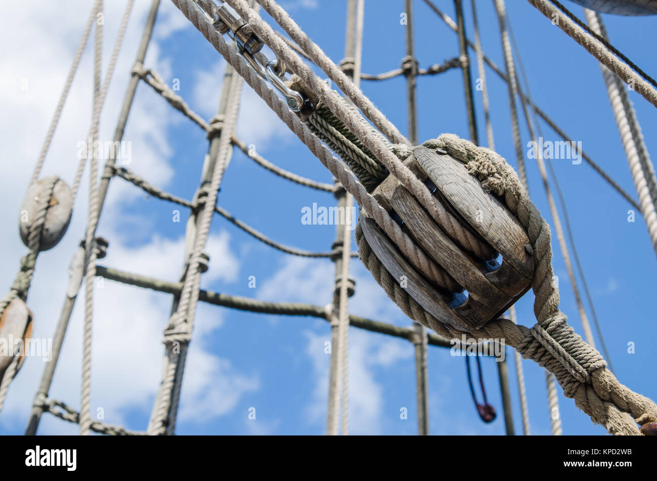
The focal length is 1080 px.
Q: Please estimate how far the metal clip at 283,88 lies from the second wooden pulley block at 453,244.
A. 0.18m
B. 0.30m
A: B
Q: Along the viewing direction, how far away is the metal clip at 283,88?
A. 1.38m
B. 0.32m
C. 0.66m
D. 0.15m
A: A
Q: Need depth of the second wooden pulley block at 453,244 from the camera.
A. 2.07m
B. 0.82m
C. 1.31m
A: C
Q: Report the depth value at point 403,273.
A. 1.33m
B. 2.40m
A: A
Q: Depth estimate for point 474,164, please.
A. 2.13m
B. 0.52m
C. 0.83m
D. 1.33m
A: D
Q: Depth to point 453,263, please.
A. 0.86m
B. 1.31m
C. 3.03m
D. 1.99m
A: B
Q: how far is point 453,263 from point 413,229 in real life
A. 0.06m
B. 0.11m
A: A
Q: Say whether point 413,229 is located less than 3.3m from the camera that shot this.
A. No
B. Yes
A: B
